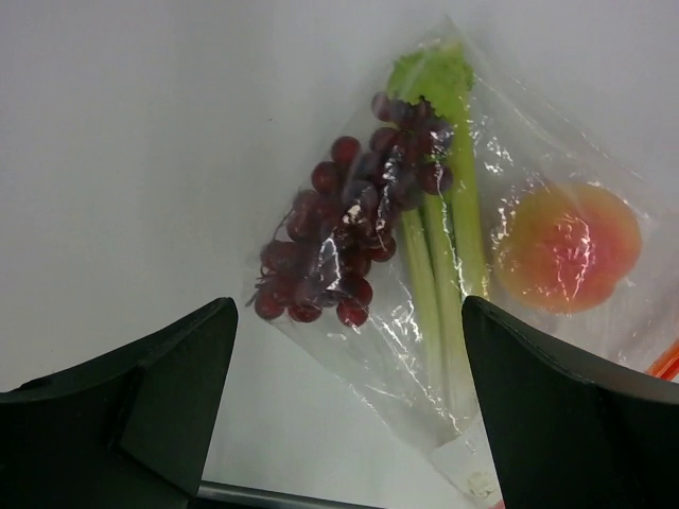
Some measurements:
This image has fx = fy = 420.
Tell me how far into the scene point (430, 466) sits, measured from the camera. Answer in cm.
31.3 cm
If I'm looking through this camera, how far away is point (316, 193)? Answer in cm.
25.8 cm
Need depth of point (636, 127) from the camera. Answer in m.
0.263 m
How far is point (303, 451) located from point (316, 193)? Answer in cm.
21.1 cm
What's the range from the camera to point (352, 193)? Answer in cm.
23.7 cm
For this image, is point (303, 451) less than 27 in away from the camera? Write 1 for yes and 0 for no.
1
